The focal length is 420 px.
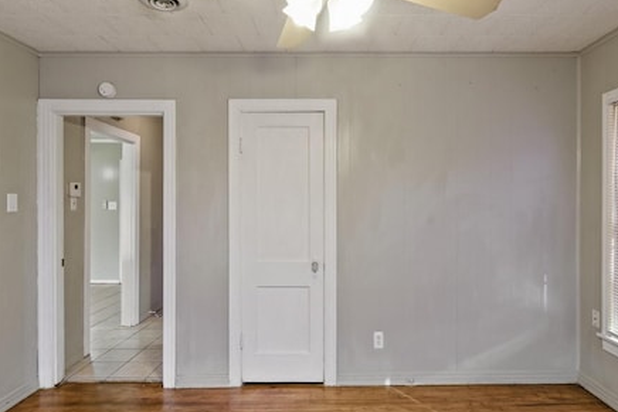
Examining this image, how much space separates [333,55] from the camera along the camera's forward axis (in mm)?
3039

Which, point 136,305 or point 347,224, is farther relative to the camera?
point 136,305

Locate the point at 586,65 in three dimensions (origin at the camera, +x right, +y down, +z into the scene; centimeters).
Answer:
(197, -100, 287)

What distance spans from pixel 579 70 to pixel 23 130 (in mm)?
3926

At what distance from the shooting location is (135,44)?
2.94m

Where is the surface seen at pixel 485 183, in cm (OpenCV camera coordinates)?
(129, -17, 300)

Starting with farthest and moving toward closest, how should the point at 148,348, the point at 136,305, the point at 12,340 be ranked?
the point at 136,305 > the point at 148,348 > the point at 12,340

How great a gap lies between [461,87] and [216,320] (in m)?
2.45

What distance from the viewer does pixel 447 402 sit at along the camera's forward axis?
2.77 metres

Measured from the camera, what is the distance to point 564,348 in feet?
9.84

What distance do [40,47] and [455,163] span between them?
3.02 meters

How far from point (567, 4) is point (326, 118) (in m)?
1.59

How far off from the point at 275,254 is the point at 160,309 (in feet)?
9.49

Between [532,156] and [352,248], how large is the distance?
148 centimetres

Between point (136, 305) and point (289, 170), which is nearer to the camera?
point (289, 170)

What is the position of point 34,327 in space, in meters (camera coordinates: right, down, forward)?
(-1.91, 0.85, 3.09)

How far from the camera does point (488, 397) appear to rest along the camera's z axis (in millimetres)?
2831

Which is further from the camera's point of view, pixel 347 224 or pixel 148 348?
pixel 148 348

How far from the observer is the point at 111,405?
288 centimetres

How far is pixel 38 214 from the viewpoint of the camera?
3112 millimetres

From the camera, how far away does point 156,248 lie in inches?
207

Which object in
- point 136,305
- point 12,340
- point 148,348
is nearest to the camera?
point 12,340

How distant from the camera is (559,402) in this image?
2724mm
